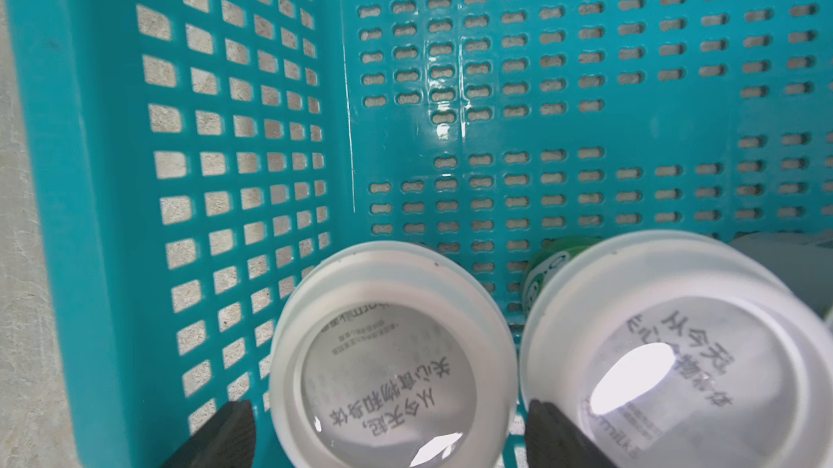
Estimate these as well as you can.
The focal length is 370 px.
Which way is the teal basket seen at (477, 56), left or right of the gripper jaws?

Right, judging by the image.

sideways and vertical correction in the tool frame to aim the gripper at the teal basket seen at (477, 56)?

You'd move 1.4 in right and 2.7 in up.

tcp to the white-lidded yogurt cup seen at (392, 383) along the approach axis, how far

0.5 in or so.

